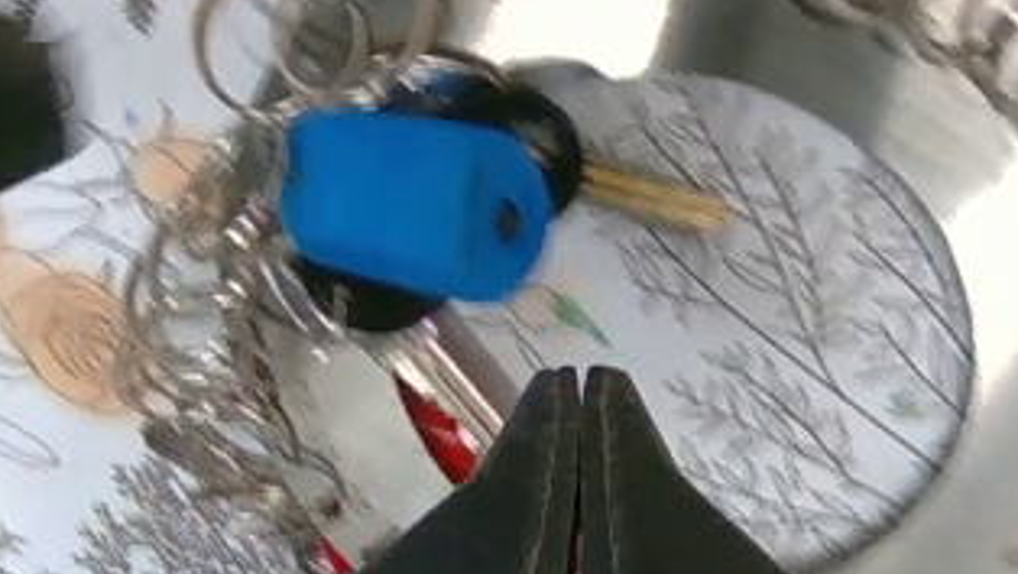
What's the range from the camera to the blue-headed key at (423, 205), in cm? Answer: ~15.8 centimetres
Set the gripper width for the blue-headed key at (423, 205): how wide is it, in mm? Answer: ~22 millimetres
